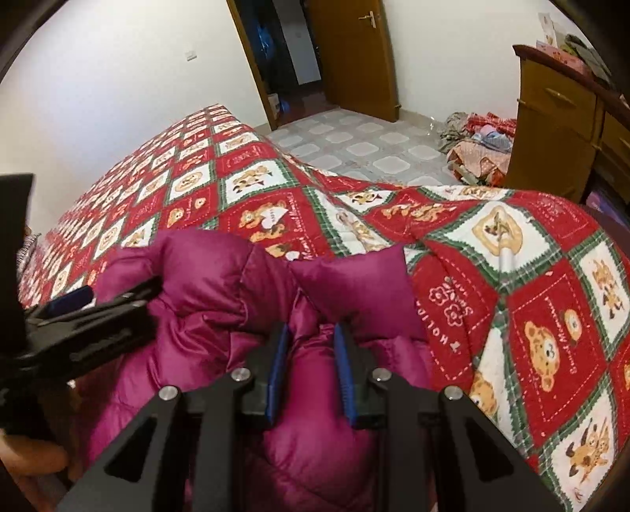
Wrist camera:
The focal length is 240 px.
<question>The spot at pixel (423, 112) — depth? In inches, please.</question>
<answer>approximately 50.7 in</answer>
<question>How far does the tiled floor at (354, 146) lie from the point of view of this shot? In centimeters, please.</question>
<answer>approximately 138.6 cm</answer>
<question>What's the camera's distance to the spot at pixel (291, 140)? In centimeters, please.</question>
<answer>approximately 166.2 cm</answer>
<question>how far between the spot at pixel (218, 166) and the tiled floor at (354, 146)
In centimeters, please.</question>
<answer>approximately 131.6 cm</answer>
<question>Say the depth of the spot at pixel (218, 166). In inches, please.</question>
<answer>approximately 12.6 in</answer>
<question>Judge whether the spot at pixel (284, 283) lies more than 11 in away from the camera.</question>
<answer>no</answer>
